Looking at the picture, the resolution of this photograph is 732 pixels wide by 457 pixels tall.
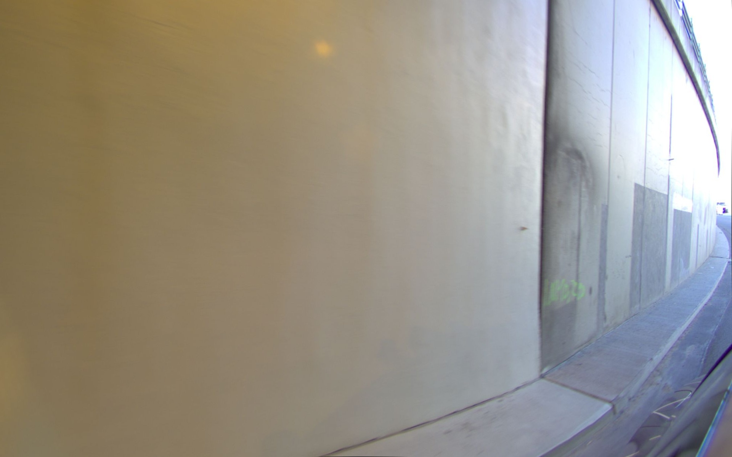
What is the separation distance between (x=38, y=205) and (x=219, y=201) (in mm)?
760

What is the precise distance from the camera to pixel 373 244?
243 cm

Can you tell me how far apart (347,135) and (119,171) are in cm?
123

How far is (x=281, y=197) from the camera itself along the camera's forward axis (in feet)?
7.00

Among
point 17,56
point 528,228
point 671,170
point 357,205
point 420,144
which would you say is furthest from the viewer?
point 671,170

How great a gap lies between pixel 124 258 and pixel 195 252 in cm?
31

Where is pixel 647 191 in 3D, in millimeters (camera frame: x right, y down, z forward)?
(4676, -511, 6182)

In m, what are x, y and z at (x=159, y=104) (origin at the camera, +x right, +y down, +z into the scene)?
(-0.99, -0.56, 1.86)

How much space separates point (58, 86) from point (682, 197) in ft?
35.6

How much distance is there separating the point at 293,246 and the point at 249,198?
352 millimetres

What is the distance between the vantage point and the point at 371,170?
7.98 feet

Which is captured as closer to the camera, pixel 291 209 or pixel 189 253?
pixel 189 253

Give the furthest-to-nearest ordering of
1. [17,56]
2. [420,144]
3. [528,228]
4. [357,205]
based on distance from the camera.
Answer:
[528,228]
[420,144]
[357,205]
[17,56]

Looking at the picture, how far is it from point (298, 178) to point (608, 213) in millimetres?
4372

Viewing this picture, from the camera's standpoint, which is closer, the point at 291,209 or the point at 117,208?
the point at 117,208

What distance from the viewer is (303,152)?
220cm

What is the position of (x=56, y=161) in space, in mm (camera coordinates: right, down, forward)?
(-1378, -271, 1711)

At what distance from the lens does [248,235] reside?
2066 mm

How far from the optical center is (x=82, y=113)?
1.75 meters

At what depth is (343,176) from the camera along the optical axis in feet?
7.55

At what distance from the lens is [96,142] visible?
177 cm

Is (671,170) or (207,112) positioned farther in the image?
(671,170)

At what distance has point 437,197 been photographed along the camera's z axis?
2.70m
